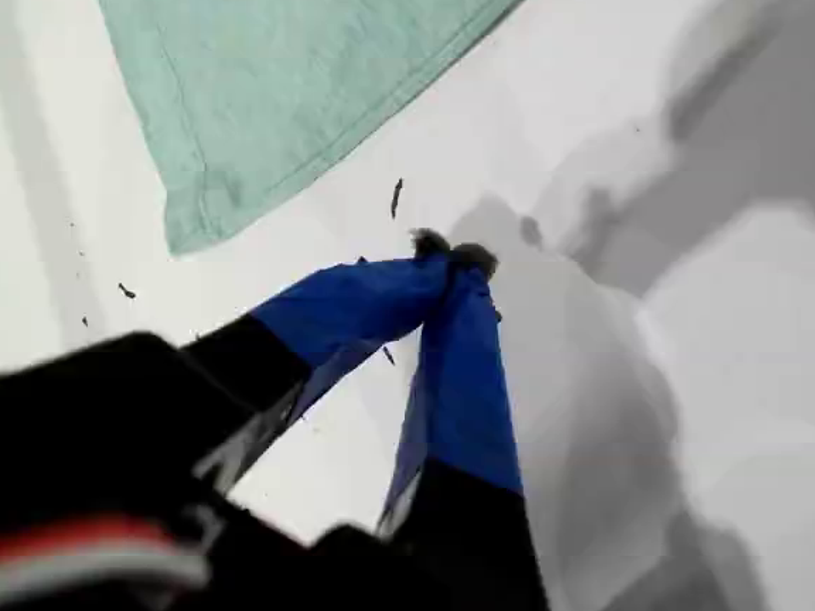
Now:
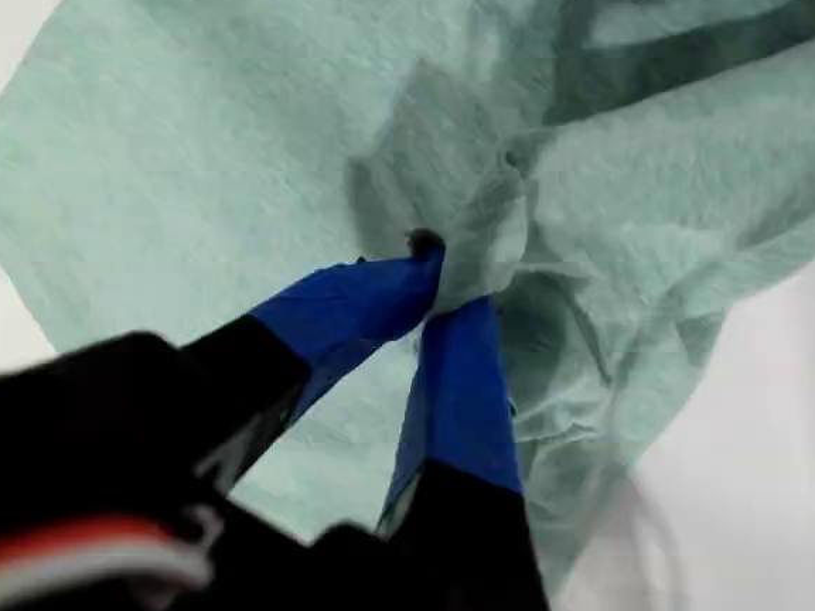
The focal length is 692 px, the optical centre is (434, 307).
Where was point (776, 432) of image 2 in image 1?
out of view
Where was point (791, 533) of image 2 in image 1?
out of view
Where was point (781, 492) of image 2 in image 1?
out of view
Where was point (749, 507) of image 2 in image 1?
out of view
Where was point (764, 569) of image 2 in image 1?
out of view
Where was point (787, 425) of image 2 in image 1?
out of view
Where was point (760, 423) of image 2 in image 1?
out of view
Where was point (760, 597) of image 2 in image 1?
out of view
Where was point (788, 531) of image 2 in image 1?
out of view
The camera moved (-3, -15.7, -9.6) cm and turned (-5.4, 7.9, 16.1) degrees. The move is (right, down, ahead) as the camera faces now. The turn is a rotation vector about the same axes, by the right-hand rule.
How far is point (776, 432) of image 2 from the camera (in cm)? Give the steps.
Match in image 1: out of view, so can't triangulate
Depth by eye ~ 18.6 cm
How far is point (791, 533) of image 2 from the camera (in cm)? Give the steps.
Match in image 1: out of view, so can't triangulate
Depth by eye ~ 19.5 cm
